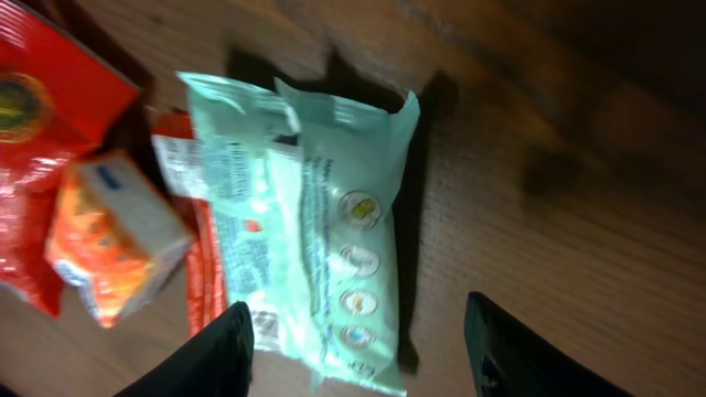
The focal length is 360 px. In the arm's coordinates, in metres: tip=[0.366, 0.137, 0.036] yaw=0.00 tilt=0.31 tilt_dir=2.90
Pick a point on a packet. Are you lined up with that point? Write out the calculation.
Packet: at (118, 243)
Where the gripper would land: (371, 280)
Offset right in the image: about -0.098 m
Offset up in the image: about 0.002 m
Image right, in the arm's axes = (cos(yaw), sin(yaw)) = (cos(0.00), sin(0.00)) = (1.000, 0.000)
Image up, in the arm's axes = (-sin(yaw), cos(yaw)) = (0.000, 1.000)
Move = offset right * image right + offset up * image up = -0.098 * (1.000, 0.000) + 0.002 * (0.000, 1.000) = (-0.098, 0.002) m
New position = tip + move = (0.366, 0.137) + (-0.098, 0.002) = (0.268, 0.139) m
Length of the move = sqrt((-0.098)^2 + 0.002^2) = 0.098 m
Lined up (within 0.02 m)? 0.098 >= 0.02, so no
